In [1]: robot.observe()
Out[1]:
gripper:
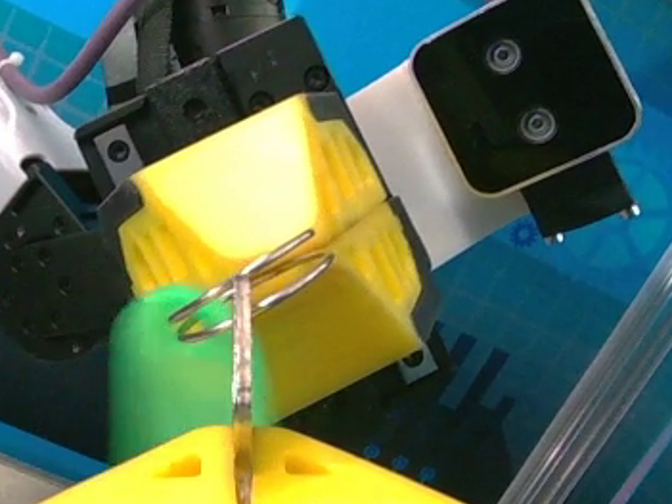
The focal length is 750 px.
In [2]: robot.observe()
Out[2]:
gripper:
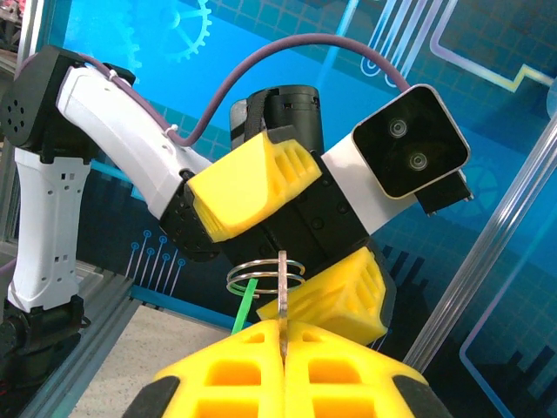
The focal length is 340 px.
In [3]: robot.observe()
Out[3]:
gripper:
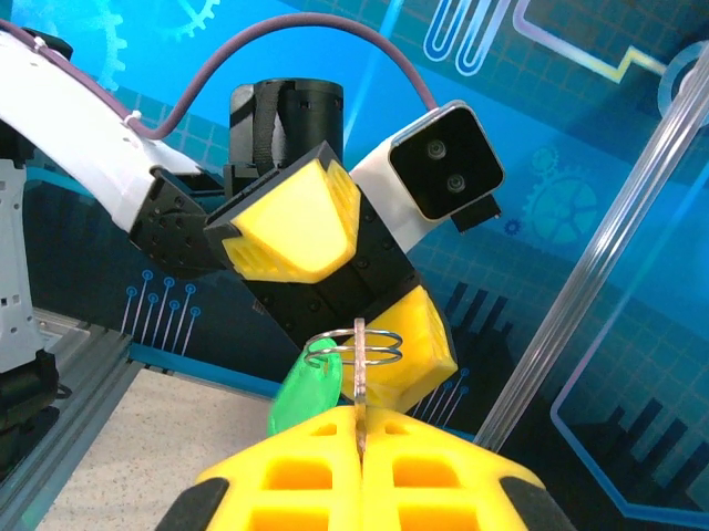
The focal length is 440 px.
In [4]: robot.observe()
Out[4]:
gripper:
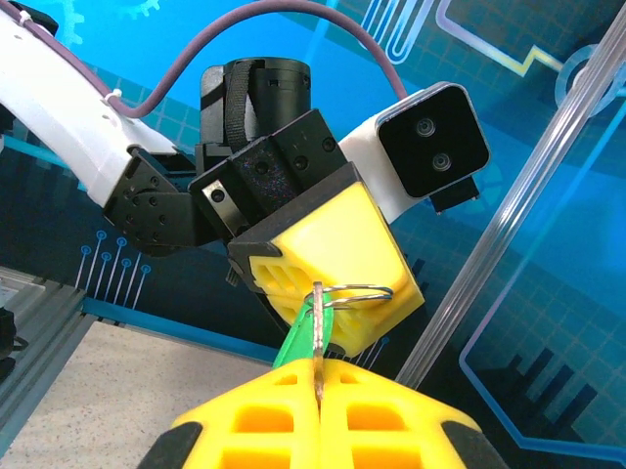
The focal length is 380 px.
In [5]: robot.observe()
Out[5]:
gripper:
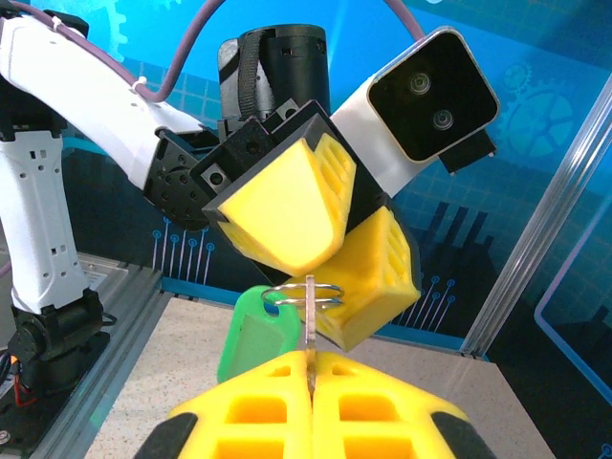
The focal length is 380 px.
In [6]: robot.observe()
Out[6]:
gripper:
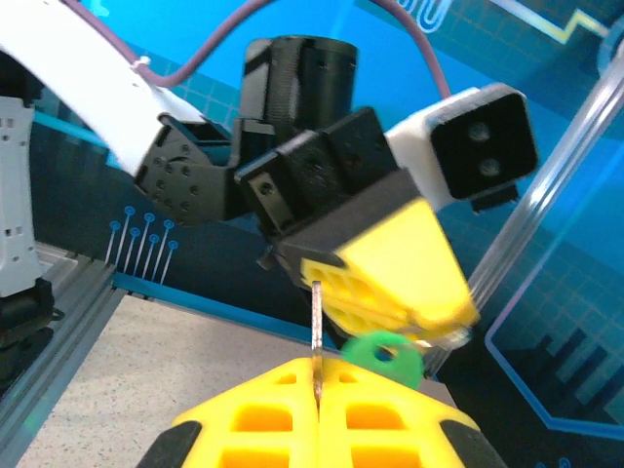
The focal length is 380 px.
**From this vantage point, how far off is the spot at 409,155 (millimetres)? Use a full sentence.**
Judging by eye, the spot at 409,155 is 187 millimeters from the camera.

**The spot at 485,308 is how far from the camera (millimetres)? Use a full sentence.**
The distance from the camera to the spot at 485,308 is 834 millimeters.

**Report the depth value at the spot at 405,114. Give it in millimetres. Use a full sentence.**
The camera sees the spot at 405,114 at a depth of 686 millimeters.

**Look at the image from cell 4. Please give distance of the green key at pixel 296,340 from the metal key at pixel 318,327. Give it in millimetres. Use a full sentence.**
The actual distance between the green key at pixel 296,340 and the metal key at pixel 318,327 is close to 40 millimeters.

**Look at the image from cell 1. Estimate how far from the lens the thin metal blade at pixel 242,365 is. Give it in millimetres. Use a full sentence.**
The range from the camera to the thin metal blade at pixel 242,365 is 81 millimeters.

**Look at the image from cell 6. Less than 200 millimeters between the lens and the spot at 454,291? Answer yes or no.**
yes

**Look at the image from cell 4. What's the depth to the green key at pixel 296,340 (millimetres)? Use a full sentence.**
The depth of the green key at pixel 296,340 is 116 millimeters.

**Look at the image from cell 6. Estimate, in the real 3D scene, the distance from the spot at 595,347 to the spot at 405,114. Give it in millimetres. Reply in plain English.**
Straight-line distance, the spot at 595,347 to the spot at 405,114: 490 millimeters.

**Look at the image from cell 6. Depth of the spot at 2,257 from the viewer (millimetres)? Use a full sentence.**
The spot at 2,257 has a depth from the camera of 367 millimeters.

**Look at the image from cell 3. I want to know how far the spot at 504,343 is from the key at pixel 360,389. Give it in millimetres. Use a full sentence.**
The 3D distance between the spot at 504,343 and the key at pixel 360,389 comes to 830 millimeters.

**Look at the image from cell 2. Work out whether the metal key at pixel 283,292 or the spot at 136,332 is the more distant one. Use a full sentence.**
Looking at the metal key at pixel 283,292 and the spot at 136,332, the one further back is the spot at 136,332.

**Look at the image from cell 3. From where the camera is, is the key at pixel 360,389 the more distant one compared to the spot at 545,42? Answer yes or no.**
no

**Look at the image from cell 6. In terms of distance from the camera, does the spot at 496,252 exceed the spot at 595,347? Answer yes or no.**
yes

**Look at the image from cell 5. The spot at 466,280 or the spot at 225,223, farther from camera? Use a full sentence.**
Looking at the spot at 466,280 and the spot at 225,223, the one further back is the spot at 466,280.

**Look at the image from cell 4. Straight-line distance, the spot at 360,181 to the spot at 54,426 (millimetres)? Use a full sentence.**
From the spot at 360,181 to the spot at 54,426 it is 556 millimeters.

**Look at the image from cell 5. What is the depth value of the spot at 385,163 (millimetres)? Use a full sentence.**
Along the camera's viewing axis, the spot at 385,163 is 181 millimeters out.

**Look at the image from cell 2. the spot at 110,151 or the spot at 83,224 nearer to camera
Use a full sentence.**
Between the spot at 83,224 and the spot at 110,151, the nearer to the camera turns out to be the spot at 110,151.

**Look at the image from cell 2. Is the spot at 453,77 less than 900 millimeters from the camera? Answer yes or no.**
yes

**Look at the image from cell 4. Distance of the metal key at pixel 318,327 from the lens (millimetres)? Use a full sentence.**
The metal key at pixel 318,327 has a depth from the camera of 79 millimeters.

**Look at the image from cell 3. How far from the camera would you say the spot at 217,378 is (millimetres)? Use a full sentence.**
The spot at 217,378 has a depth from the camera of 770 millimeters.

